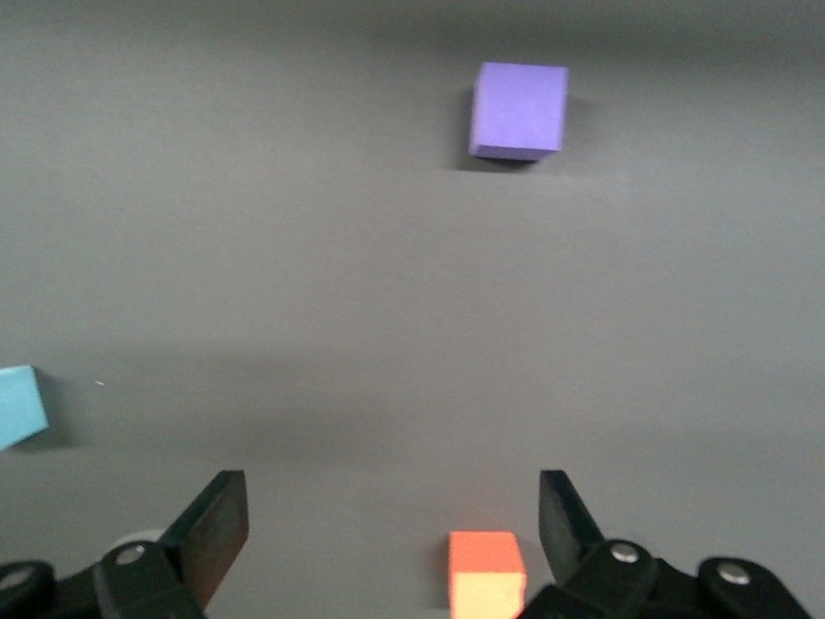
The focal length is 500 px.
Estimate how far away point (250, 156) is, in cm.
43.7
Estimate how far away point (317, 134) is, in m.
0.43
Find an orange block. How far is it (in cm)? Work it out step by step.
Pixel: (487, 577)
Opposite edges: (449, 575), (525, 575)
Size in the image = 525 - 449 = 76 px
Actual size: about 6.6 cm
Depth = focal length * actual size / size in the image = 500 * 6.6 / 76 = 43.4 cm
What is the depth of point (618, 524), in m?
0.48
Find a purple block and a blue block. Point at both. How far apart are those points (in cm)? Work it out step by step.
Purple block: pixel (520, 99), depth: about 37.2 cm
Blue block: pixel (23, 419), depth: about 45.2 cm
Offset across the image: about 50.7 cm
Depth offset = 45.2 - 37.2 = 8.0 cm
Straight-line distance = sqrt(offset across the image^2 + depth offset^2) = sqrt(50.7^2 + 8.0^2) = 51.3 cm
